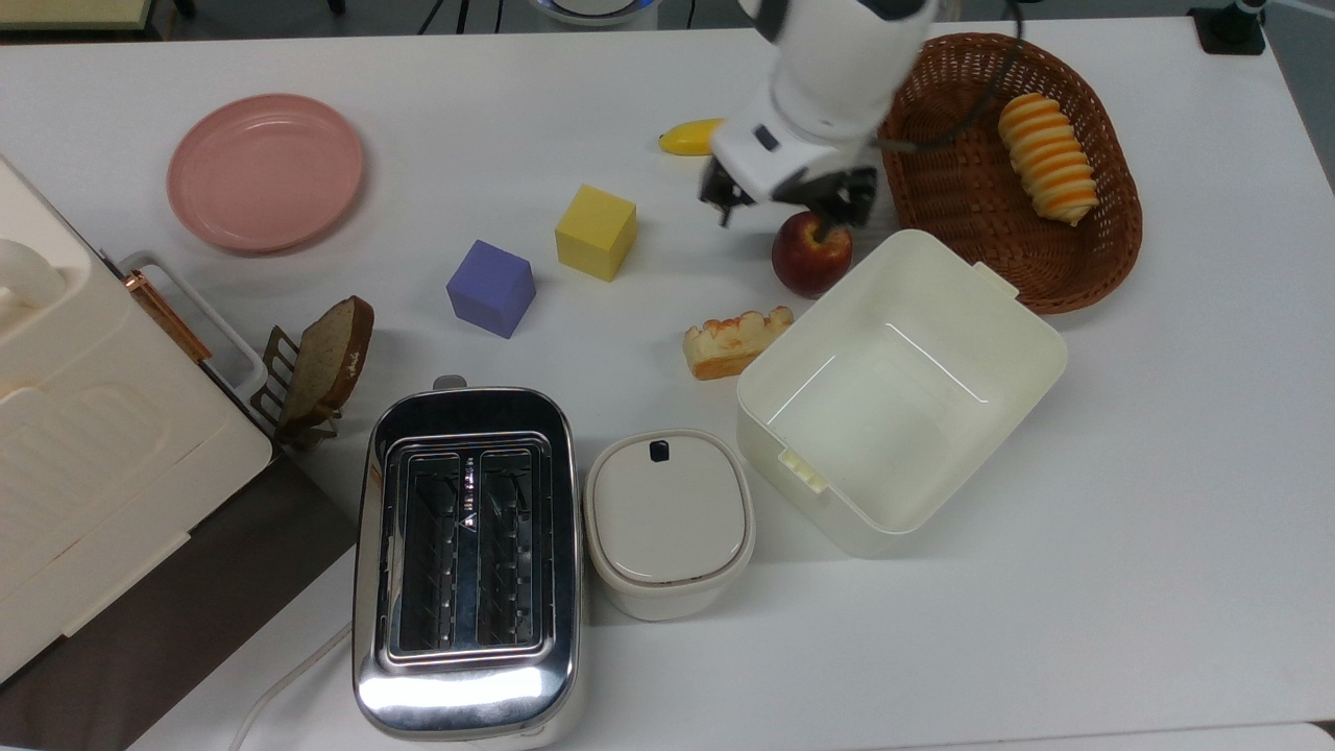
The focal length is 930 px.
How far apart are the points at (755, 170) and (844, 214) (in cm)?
18.7
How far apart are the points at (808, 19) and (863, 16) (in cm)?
4.2
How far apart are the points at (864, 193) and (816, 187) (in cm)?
6.7
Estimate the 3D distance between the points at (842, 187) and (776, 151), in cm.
13.6
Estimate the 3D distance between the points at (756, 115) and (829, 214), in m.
0.17
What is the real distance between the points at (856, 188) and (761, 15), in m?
0.21
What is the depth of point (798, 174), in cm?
67.9
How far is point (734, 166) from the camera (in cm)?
67.8
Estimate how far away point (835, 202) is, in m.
0.84
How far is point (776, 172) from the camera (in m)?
0.67
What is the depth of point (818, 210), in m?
0.81
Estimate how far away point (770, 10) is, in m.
0.62
